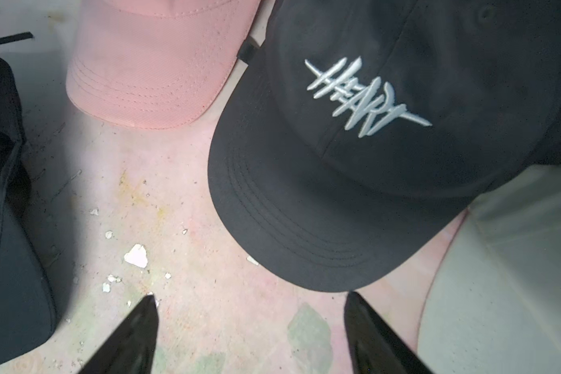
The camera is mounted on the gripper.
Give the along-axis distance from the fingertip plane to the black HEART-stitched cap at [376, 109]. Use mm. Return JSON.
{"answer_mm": 87}
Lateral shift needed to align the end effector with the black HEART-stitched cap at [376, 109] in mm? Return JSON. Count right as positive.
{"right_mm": 75}
